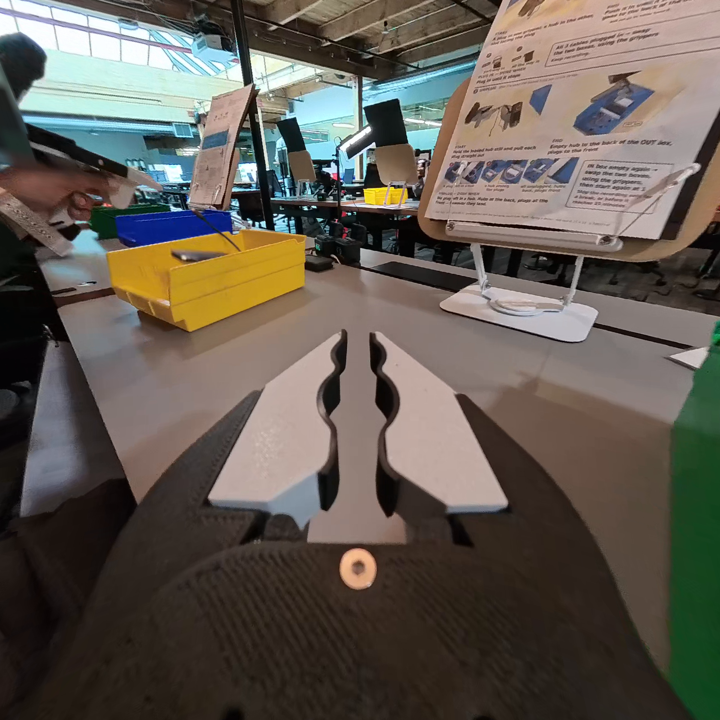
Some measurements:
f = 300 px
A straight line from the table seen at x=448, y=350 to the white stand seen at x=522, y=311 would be 18cm long.
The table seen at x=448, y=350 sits 42cm from the camera.
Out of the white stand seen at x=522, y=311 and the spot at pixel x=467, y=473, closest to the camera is the spot at pixel x=467, y=473.
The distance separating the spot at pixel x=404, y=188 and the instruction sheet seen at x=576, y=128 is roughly 191cm.
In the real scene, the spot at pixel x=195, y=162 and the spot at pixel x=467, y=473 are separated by 162cm, point to point.
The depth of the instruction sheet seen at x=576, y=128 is 36cm.
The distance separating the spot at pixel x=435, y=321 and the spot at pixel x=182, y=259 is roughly 50cm.
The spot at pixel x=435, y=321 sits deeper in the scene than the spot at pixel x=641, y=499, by 27cm.
